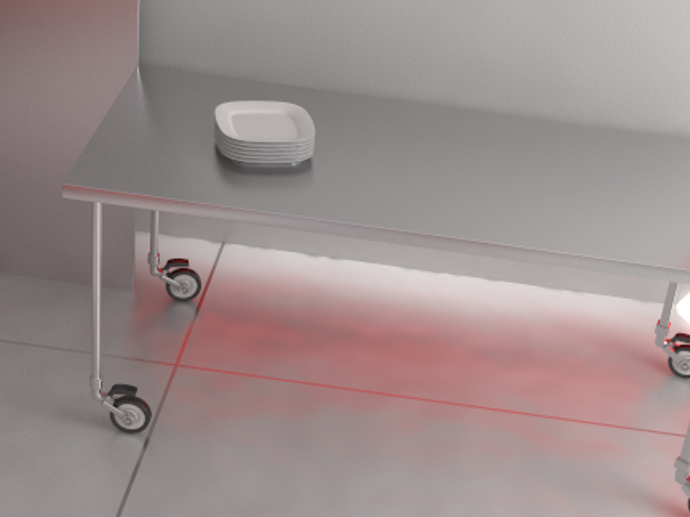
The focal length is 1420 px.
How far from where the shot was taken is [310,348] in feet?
12.7

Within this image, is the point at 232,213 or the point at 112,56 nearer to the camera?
the point at 232,213

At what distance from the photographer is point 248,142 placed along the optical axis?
10.7ft

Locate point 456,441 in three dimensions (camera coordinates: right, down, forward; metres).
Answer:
(0.28, 0.46, 3.58)

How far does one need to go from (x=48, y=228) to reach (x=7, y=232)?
0.12 meters

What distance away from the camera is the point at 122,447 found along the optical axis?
3.43 m

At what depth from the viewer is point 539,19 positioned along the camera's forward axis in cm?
361

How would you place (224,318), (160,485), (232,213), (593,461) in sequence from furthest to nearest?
(224,318), (593,461), (160,485), (232,213)

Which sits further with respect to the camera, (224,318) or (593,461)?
(224,318)

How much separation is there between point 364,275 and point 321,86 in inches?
28.2

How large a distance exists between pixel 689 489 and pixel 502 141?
968mm

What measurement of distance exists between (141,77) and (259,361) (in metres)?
0.81

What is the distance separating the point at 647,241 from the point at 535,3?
0.77 m

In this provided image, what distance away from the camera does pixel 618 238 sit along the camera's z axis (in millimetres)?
3148

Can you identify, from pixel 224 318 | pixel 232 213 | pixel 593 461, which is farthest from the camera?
pixel 224 318

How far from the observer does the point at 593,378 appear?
3.88 m

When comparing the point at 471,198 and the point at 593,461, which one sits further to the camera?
the point at 593,461

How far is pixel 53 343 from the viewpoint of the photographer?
379cm

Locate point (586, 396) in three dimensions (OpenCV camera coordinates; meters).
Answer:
(0.66, 0.37, 3.81)

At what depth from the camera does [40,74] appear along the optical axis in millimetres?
3762

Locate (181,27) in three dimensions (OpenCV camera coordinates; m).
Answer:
(-0.42, -0.60, 3.73)

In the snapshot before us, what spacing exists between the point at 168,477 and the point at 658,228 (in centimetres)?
128

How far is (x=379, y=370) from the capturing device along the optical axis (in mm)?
3821
